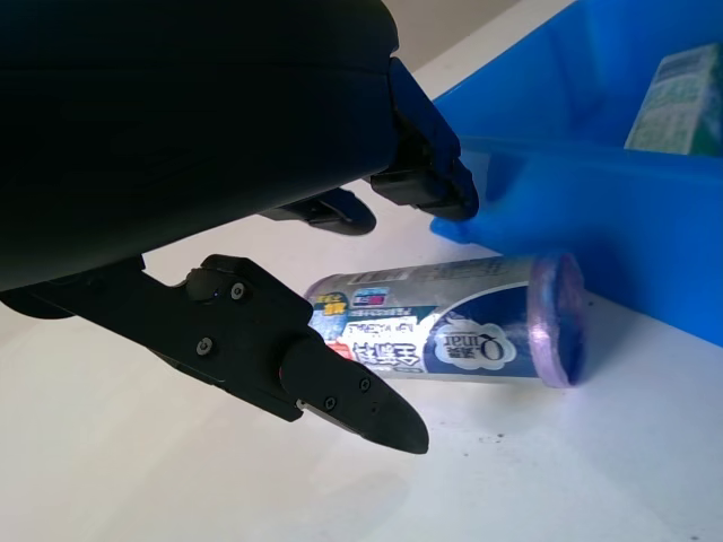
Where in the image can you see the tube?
(451, 333)

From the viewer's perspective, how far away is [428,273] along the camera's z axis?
0.431ft
